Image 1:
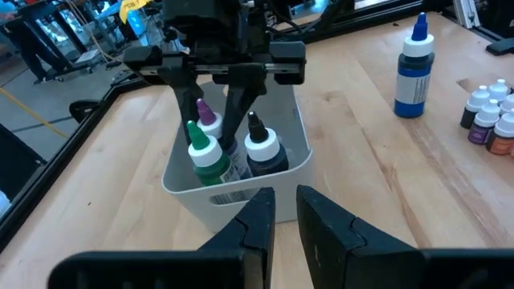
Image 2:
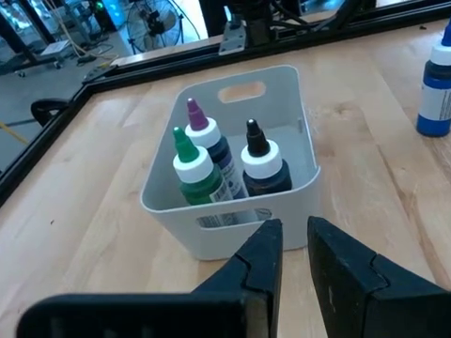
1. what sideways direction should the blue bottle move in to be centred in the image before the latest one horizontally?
left
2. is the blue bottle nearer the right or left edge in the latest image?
right
